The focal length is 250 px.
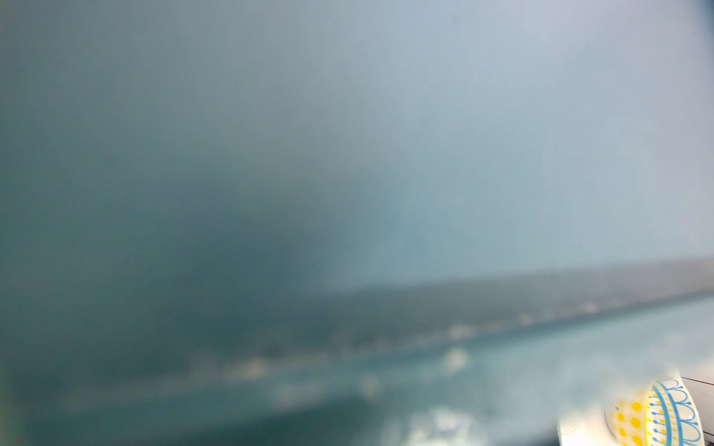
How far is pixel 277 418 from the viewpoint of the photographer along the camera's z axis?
0.213 ft

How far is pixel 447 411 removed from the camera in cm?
6.6

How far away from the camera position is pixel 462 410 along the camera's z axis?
0.076 m

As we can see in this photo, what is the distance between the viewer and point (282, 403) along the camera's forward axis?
66 millimetres
